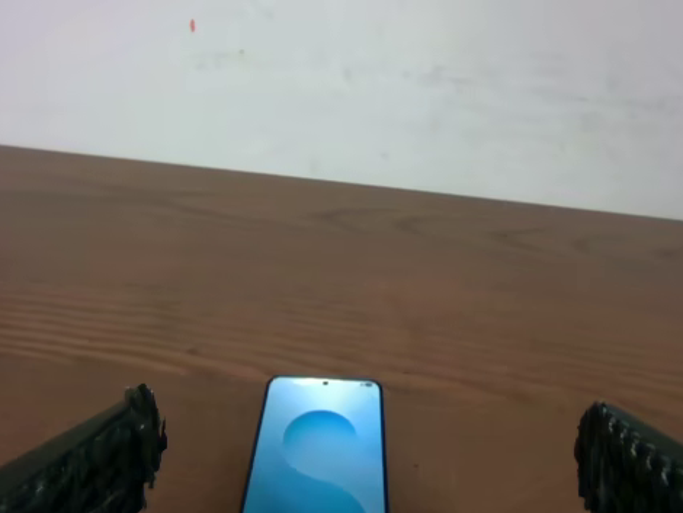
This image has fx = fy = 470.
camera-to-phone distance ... 9.9 inches
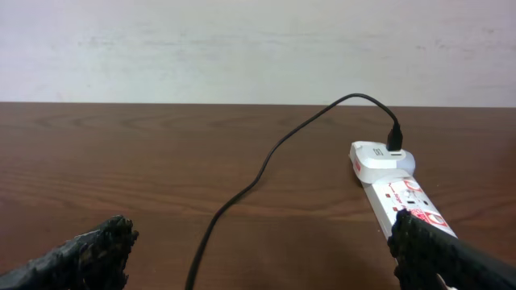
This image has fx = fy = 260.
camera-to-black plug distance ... 13.0 inches
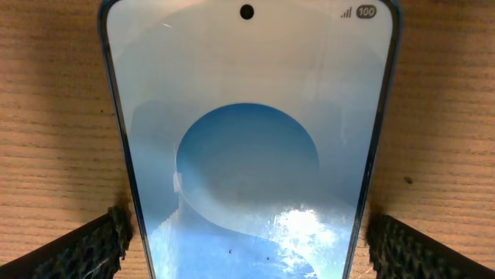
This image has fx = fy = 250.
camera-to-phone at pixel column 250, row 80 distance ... 2.6 inches
